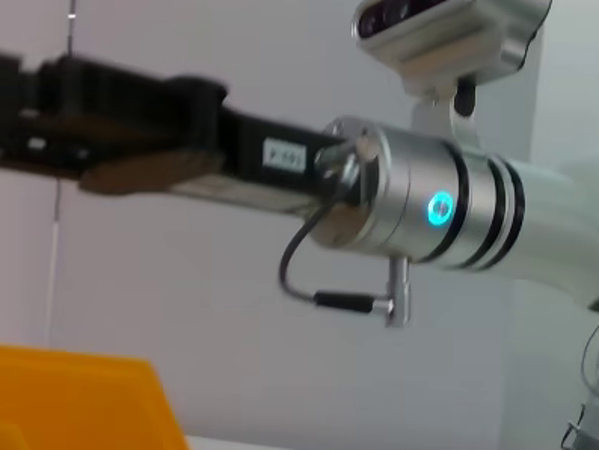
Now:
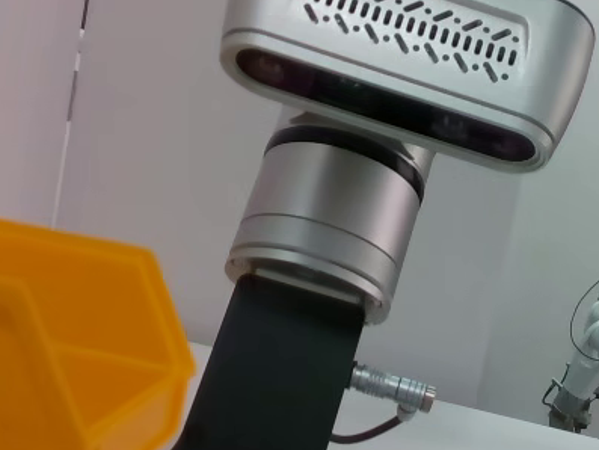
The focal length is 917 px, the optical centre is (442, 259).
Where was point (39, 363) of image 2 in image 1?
out of view
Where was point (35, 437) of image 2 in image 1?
out of view
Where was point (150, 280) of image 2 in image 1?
[148, 393]
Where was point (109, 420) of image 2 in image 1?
out of view
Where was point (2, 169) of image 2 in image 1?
out of view
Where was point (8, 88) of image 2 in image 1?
out of view
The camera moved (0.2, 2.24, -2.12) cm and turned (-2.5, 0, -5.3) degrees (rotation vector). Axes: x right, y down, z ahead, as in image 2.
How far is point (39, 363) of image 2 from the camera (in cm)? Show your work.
Match in image 1: out of view, so can't triangulate
Estimated depth ≈ 36.8 cm
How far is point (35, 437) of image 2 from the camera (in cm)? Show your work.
Match in image 1: out of view, so can't triangulate
Estimated depth ≈ 37.7 cm
